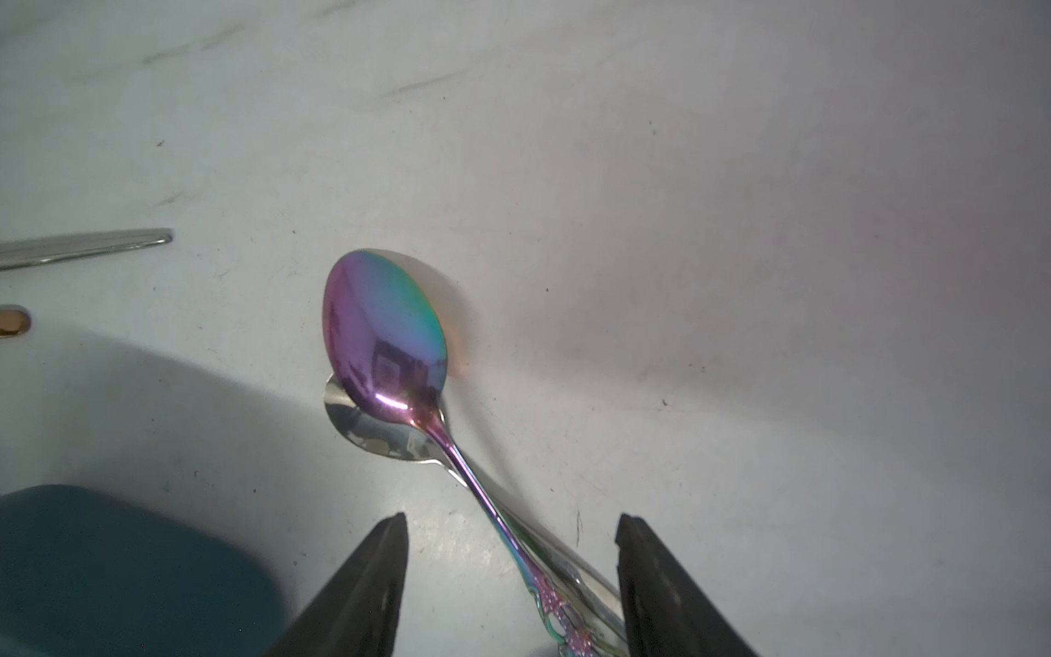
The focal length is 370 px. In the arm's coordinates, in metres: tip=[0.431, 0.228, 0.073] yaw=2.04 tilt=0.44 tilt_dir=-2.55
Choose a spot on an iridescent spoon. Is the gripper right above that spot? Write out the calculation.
Iridescent spoon: at (387, 330)
Spot straight below the gripper: (520, 459)
Gap right in the picture ≈ -0.047 m
Gap up in the picture ≈ 0.049 m
Picture right, in the arm's axes = (cos(yaw), sin(yaw)) = (cos(2.04), sin(2.04)) = (-0.452, 0.892)
Picture up, in the arm's axes = (-sin(yaw), cos(yaw)) = (-0.892, -0.452)
Move = gap right × picture right + gap up × picture up = -0.047 × (-0.452, 0.892) + 0.049 × (-0.892, -0.452) = (-0.022, -0.064) m
Goal = tip + move = (0.431, 0.228) + (-0.022, -0.064) = (0.409, 0.164) m
Distance to move = √((-0.022)² + (-0.064)²) = 0.068 m
Lined up (within 0.02 m)? 0.068 ≥ 0.02, so no
